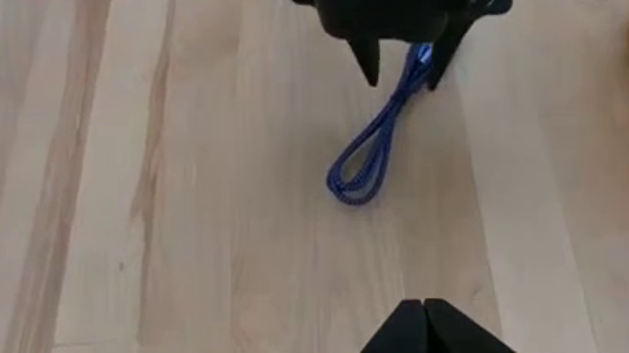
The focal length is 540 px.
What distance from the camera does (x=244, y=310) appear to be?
28.1 cm

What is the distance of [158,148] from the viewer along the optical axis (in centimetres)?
34.1

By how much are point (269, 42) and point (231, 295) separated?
17.7 cm

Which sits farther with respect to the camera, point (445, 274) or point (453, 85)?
point (453, 85)

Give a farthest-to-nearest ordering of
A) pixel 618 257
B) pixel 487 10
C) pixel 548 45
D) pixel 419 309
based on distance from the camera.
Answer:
pixel 548 45 > pixel 618 257 > pixel 487 10 > pixel 419 309

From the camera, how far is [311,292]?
0.282m

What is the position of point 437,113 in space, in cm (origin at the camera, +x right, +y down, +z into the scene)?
(7.6, -3.8, 33.0)

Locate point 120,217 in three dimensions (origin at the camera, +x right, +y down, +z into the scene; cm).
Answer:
(-11.0, 2.5, 31.9)

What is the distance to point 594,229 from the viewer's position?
28.0 cm

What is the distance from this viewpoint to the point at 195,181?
32.6 centimetres

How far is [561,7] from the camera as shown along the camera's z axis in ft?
1.192

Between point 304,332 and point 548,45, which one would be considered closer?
point 304,332

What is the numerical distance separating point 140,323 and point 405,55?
228mm

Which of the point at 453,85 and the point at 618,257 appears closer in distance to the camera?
the point at 618,257

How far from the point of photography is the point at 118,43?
389 mm

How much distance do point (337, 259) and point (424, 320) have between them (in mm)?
201

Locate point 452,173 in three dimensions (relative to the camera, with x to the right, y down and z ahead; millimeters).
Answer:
(80, -2, 308)

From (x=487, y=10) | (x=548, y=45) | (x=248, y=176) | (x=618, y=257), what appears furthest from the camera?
(x=548, y=45)

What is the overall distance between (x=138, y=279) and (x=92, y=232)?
43mm

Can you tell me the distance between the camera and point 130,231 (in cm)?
31.4

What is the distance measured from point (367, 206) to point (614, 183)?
0.468 feet

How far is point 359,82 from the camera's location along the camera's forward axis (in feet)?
1.147

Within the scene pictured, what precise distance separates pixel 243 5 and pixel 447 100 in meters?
0.161
